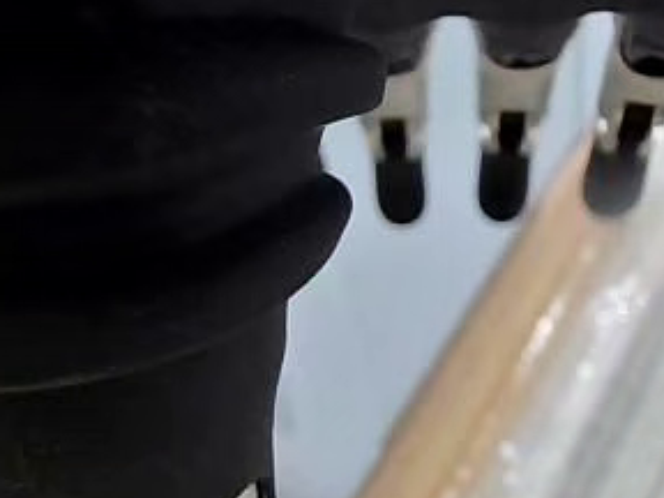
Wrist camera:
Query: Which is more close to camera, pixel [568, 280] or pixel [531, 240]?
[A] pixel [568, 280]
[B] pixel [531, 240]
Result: [B]
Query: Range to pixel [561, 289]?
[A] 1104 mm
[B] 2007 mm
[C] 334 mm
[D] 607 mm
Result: [D]
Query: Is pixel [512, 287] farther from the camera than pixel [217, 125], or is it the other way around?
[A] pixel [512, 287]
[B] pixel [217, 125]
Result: [A]
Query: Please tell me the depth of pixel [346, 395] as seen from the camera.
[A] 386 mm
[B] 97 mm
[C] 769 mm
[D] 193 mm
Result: [A]
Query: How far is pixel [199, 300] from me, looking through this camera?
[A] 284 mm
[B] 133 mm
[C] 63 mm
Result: [C]
